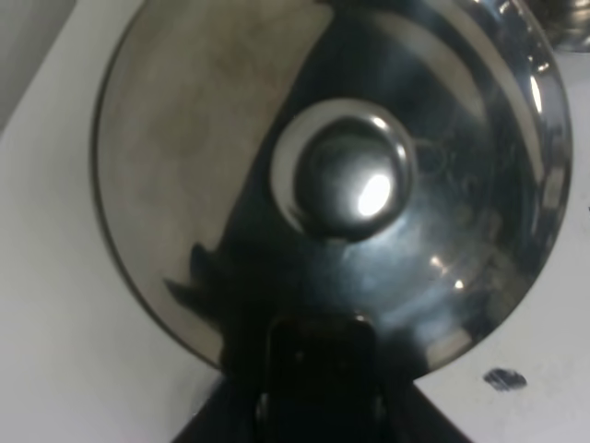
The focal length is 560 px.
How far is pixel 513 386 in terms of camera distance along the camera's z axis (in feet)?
0.834

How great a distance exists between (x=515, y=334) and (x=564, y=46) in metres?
0.132

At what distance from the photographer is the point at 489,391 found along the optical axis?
0.839ft

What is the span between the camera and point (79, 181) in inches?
11.72

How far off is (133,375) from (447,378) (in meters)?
0.155

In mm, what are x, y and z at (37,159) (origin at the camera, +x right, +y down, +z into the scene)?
(-141, -35, 303)

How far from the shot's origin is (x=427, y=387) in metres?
0.260

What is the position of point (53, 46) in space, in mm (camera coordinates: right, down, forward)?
(-135, -97, 309)

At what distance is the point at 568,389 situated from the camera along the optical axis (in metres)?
0.249

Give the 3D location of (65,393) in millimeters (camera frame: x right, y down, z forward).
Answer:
(-121, 87, 293)

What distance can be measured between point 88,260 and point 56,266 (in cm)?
1.8

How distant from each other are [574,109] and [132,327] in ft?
0.779

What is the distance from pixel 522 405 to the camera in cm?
25.3

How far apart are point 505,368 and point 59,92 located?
265mm

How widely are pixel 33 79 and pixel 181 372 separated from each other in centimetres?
18.1

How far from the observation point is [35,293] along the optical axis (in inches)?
11.76

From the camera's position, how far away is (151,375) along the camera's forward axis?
0.936 feet

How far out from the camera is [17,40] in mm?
313
